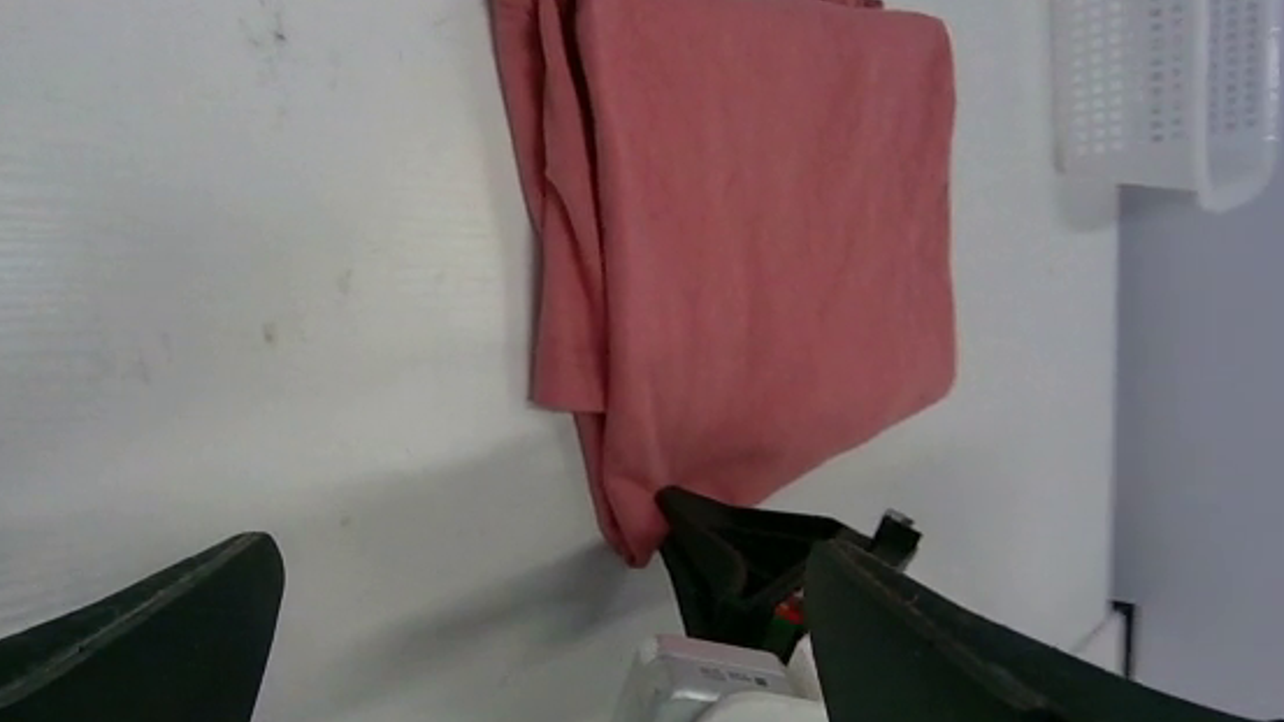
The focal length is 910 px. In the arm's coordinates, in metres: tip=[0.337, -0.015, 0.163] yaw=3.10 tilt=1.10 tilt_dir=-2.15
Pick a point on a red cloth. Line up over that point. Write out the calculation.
Red cloth: pixel (737, 154)
Going straight down, the gripper lands at: (190, 509)
Error right in the image ~ 0.207 m
Error up in the image ~ 0.139 m
Image right, in the arm's axes = (cos(yaw), sin(yaw)) = (cos(3.10), sin(3.10)) = (-0.999, 0.042)
Image up, in the arm's axes = (-sin(yaw), cos(yaw)) = (-0.042, -0.999)
Move = error right * image right + error up * image up = 0.207 * (-0.999, 0.042) + 0.139 * (-0.042, -0.999) = (-0.213, -0.130) m
Target = tip + move = (0.337, -0.015) + (-0.213, -0.130) = (0.124, -0.145) m
Distance to move = sqrt((-0.213)**2 + (-0.130)**2) = 0.250 m
Already lined up (within 0.02 m)? 0.250 >= 0.02, so no
